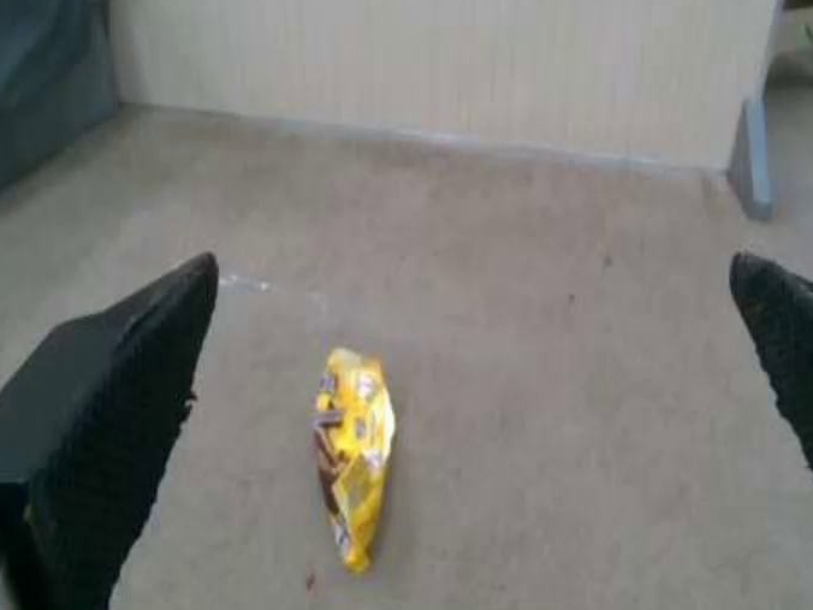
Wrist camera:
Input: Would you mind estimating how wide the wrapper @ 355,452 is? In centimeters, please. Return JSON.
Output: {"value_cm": 6.7}
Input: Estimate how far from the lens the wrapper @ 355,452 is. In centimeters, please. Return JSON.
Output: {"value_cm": 55.4}
